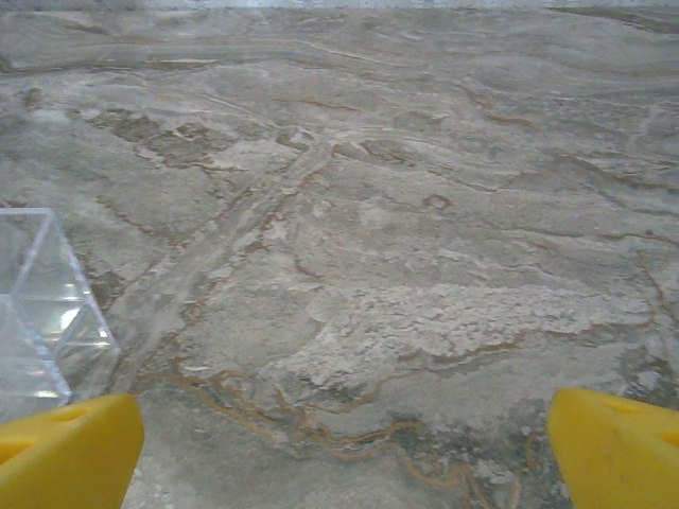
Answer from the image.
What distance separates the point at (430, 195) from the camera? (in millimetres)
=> 227 mm or so.
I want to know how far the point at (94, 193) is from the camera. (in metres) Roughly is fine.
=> 0.25 m or so.
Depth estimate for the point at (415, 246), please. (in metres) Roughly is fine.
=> Its depth is about 0.20 m.
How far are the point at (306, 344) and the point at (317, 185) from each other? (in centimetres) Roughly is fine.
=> Roughly 10 cm in a straight line.
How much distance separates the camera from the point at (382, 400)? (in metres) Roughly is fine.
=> 0.16 m.
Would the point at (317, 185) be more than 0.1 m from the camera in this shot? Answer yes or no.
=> Yes
